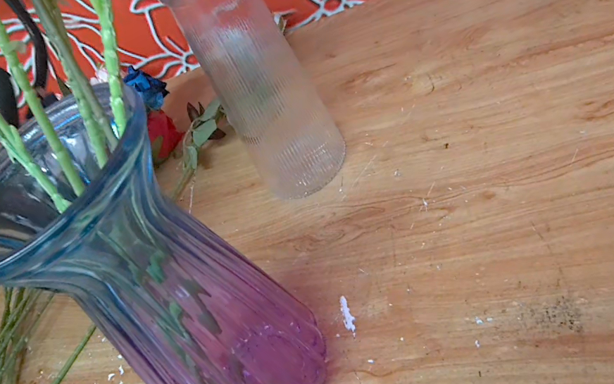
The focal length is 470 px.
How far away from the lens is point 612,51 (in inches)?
15.66

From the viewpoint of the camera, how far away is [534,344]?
28.9cm

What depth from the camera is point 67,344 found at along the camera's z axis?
0.455 meters

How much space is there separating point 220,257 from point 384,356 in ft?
0.454

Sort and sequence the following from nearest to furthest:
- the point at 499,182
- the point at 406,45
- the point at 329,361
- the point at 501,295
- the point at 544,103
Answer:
1. the point at 501,295
2. the point at 329,361
3. the point at 499,182
4. the point at 544,103
5. the point at 406,45

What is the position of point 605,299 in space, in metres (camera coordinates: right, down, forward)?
(0.176, 0.059, 0.288)

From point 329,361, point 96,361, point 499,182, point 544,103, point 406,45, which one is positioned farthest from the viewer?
point 406,45

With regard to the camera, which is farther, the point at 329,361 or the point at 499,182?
the point at 499,182

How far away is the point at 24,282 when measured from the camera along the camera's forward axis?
0.561 feet

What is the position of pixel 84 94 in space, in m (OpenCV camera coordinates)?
(-0.100, -0.041, 0.209)

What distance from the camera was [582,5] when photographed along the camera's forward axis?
0.446 metres

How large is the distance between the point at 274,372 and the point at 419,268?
0.132 meters

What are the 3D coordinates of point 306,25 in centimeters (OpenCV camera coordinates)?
(-0.2, -21.3, 64.3)

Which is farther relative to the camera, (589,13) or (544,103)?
(589,13)

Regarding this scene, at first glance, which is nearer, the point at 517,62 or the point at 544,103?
the point at 544,103

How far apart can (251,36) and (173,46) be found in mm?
412

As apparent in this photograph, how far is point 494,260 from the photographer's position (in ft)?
1.084

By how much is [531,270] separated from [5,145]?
312 mm

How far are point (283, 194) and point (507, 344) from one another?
8.97 inches

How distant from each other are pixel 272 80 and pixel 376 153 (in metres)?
0.121

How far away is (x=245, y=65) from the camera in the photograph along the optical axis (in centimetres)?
36.1

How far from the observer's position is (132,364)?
240mm

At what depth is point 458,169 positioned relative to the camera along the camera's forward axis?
15.33 inches
